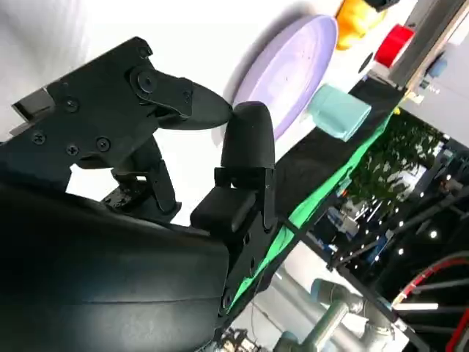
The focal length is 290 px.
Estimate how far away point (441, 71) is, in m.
2.00
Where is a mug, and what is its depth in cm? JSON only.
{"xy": [337, 110], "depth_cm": 51.1}
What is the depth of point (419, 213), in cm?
467.0
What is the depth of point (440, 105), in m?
2.19
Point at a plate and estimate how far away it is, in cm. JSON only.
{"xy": [286, 70], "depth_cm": 35.4}
